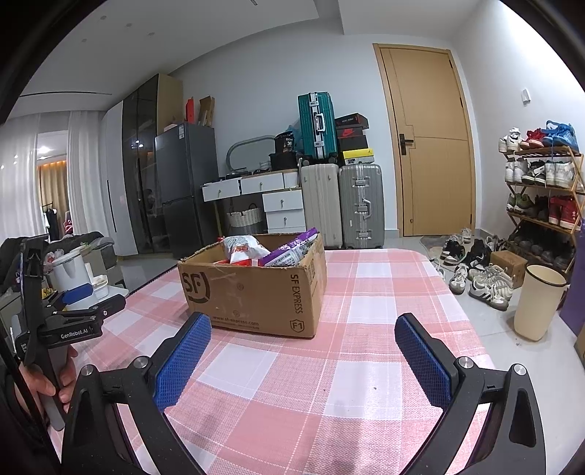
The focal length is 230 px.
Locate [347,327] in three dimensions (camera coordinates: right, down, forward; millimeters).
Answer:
(61, 103, 295)

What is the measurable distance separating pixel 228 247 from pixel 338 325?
21.6 centimetres

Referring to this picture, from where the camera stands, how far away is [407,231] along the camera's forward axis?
2317 millimetres

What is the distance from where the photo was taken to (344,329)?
294 mm

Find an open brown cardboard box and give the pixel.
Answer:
(252, 289)

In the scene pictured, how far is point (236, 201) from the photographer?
2.20 metres

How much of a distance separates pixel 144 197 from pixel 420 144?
3.51m

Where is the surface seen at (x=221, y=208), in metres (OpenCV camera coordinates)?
(-0.889, -0.485, 2.295)

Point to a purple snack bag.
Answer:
(291, 250)

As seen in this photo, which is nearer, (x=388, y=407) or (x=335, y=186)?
(x=388, y=407)

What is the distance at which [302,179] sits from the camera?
6.175ft

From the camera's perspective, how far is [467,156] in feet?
6.23

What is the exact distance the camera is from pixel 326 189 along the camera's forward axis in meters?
1.86

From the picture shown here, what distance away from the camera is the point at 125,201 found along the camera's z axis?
8.286 feet

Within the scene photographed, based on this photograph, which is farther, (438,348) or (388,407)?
(388,407)

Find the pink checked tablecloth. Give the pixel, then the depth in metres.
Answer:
[369,311], 0.327 metres

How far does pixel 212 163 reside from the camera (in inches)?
93.12

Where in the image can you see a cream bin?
[538, 300]

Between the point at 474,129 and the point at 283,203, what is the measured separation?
7.860 feet

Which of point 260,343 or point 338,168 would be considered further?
point 338,168

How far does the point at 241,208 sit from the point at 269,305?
6.899 ft
